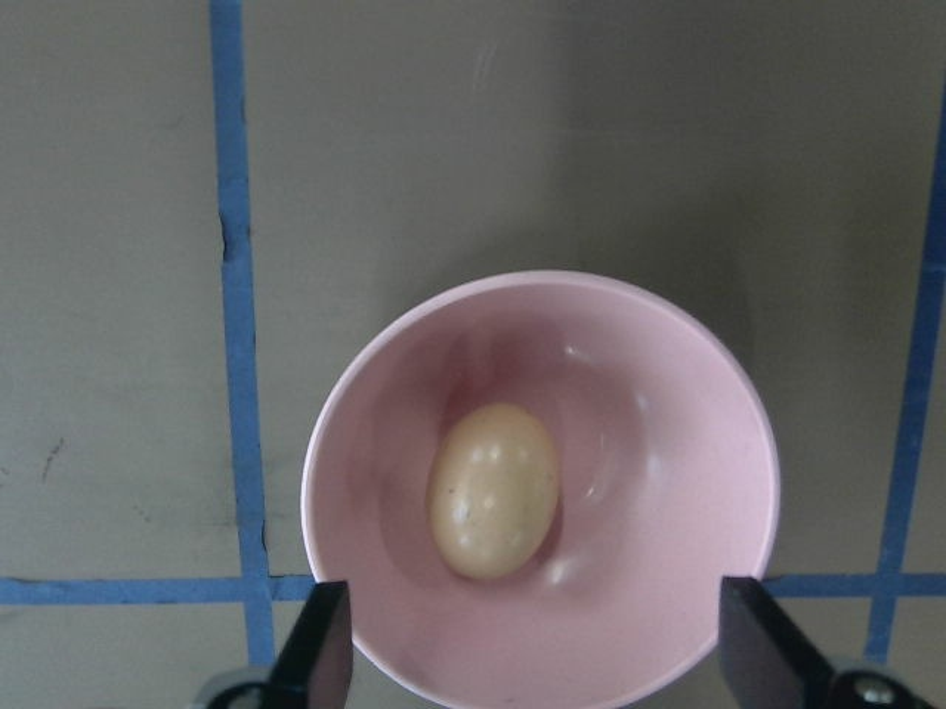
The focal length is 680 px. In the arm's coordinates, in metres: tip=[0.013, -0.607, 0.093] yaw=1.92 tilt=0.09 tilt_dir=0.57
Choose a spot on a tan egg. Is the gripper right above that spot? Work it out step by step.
Tan egg: pixel (494, 473)
Spot straight below the gripper: (513, 509)
Error right in the picture ≈ -0.005 m
Error up in the picture ≈ 0.012 m
Picture right, in the arm's axes = (cos(yaw), sin(yaw)) = (cos(1.92), sin(1.92)) = (-0.342, 0.940)
Picture up, in the arm's axes = (-sin(yaw), cos(yaw)) = (-0.940, -0.342)
Move = error right × picture right + error up × picture up = -0.005 × (-0.342, 0.940) + 0.012 × (-0.940, -0.342) = (-0.010, -0.009) m
Goal = tip + move = (0.013, -0.607) + (-0.010, -0.009) = (0.003, -0.616) m
Length of the move = √((-0.010)² + (-0.009)²) = 0.013 m
Lined up (within 0.02 m)? 0.013 < 0.02, so yes
